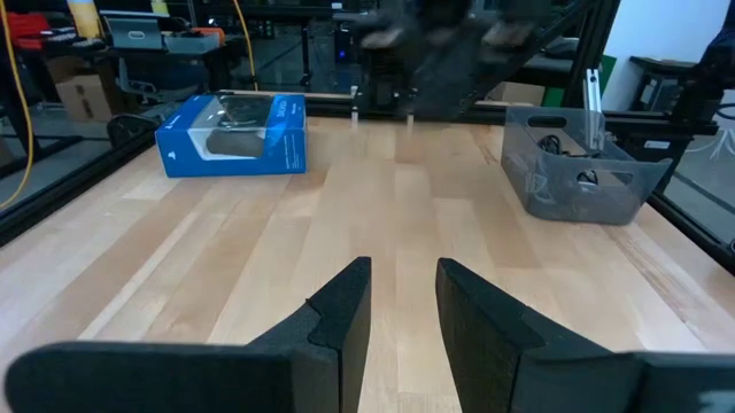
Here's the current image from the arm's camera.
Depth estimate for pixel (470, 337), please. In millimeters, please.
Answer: 77 mm.
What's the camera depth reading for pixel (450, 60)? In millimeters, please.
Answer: 376 mm.
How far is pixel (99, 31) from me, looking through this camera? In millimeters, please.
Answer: 1889 mm.
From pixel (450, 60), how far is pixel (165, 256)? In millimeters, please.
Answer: 343 mm.
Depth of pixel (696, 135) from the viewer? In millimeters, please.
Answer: 710 mm.
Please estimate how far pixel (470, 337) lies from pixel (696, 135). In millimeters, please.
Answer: 894 mm.
